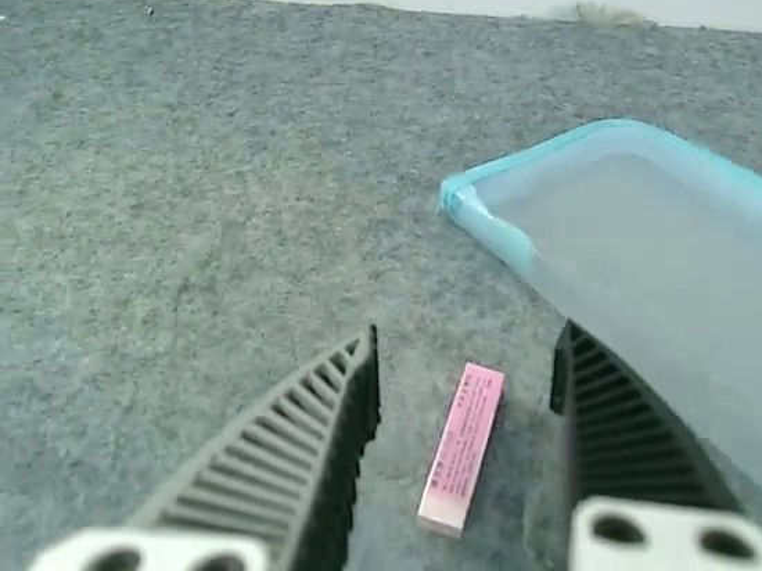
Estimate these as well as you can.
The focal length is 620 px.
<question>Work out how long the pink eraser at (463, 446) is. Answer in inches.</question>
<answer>I'd say 2.2in.</answer>
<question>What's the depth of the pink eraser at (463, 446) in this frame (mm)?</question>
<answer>208mm or so.</answer>
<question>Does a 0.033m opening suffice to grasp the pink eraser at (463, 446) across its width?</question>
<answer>yep</answer>
